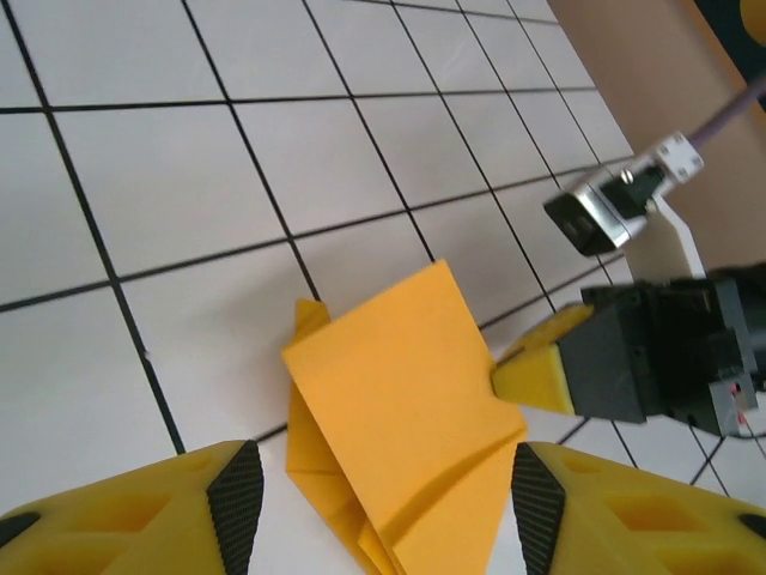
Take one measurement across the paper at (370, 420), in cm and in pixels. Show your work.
True span ≈ 12.2 cm
Endpoints: (288, 423), (522, 415)
Apparent span = √((522 - 288)² + (423 - 415)²) = 234 px
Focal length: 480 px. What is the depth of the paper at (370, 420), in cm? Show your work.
Distance = focal length × true span / apparent span = 480 × 12.2 / 234 = 25.0 cm
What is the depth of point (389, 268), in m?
0.321
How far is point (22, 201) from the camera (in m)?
0.222
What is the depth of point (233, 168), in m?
0.287
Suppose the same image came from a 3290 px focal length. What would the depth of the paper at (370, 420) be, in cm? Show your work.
Distance = focal length × true span / apparent span = 3290 × 12.2 / 234 = 171.5 cm
